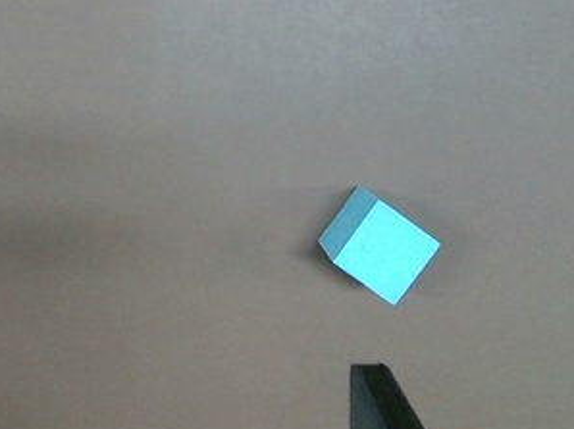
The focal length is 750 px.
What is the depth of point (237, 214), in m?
0.614
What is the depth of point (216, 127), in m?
0.608
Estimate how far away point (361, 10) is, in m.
0.600
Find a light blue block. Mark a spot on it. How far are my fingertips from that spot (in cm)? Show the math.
Where the fingertips would meet: at (132, 378), depth ≈ 16.4 cm
Light blue block: at (372, 243), depth ≈ 55.4 cm
Forward = object depth − fingertip depth = 55.4 − 16.4 = 39.0 cm
Right of the fingertips ≈ 15.3 cm
Down from the fingertips ≈ 4.2 cm
Straight-line distance = √(forward² + right² + down²) = √(39.0² + 15.3² + 4.2²) = 42.1 cm
